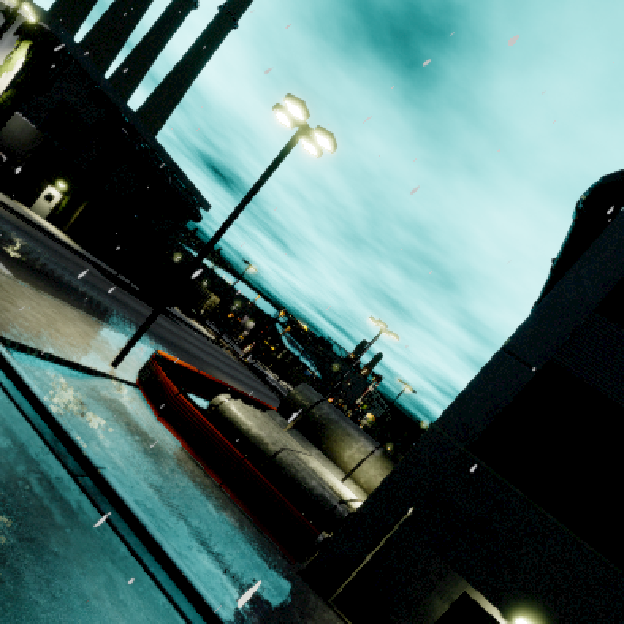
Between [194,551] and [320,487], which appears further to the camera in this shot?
[320,487]

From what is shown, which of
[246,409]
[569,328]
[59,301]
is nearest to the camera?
[569,328]

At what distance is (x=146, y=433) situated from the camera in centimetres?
1317

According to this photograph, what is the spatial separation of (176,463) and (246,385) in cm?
3136

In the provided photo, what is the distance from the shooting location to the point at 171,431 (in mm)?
14570

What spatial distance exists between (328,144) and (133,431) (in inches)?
409

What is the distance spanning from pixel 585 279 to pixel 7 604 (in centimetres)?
1333

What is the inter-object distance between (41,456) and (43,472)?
508 mm

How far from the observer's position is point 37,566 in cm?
580

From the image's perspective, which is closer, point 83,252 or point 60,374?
point 60,374

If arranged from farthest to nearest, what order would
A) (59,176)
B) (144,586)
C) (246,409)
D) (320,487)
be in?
(59,176), (246,409), (320,487), (144,586)

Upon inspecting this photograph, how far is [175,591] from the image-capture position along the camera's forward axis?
7.48m

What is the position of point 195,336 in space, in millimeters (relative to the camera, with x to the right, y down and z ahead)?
(-11769, 2635, 49463)

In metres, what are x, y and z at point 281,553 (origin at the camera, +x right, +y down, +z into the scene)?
(-0.84, 6.40, 12.57)

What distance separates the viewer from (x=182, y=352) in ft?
109

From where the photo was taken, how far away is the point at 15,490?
22.5 ft

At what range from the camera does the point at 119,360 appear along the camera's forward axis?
1597cm

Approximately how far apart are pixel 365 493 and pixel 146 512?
11574mm

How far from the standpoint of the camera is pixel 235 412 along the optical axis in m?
15.7

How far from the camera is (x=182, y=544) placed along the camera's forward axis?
9732mm

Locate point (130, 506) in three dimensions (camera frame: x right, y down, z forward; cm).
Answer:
(-331, 352, 845)

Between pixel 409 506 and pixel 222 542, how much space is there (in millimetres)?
4638

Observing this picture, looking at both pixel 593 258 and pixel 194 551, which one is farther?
pixel 593 258
